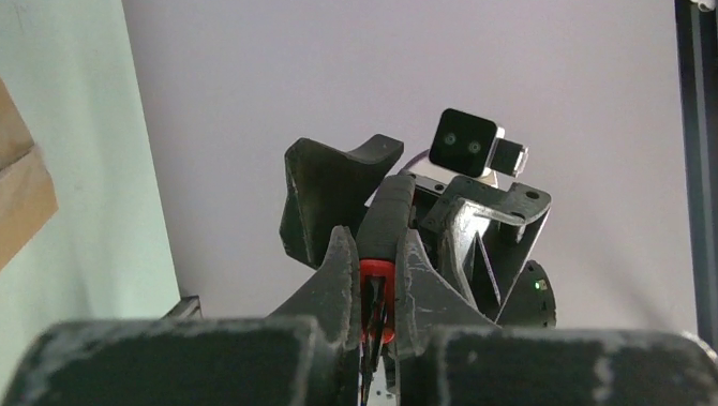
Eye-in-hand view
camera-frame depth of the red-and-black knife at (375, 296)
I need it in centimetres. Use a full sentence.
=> The red-and-black knife at (375, 296) lies at roughly 11.7 cm from the camera.
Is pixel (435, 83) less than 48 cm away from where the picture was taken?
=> no
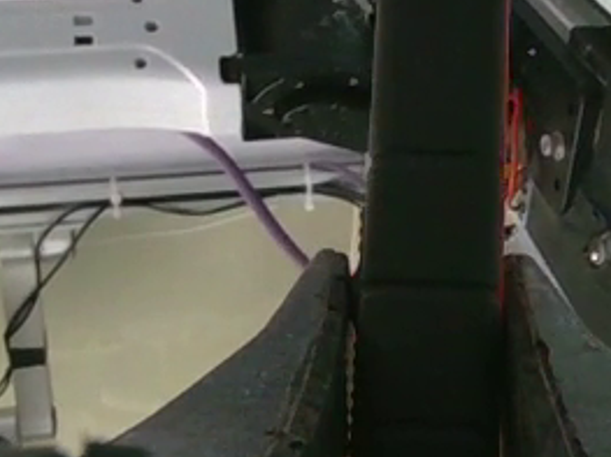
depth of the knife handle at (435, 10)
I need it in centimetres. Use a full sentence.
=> The knife handle at (435, 10) lies at roughly 12.0 cm from the camera.
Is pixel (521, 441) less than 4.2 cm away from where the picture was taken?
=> no
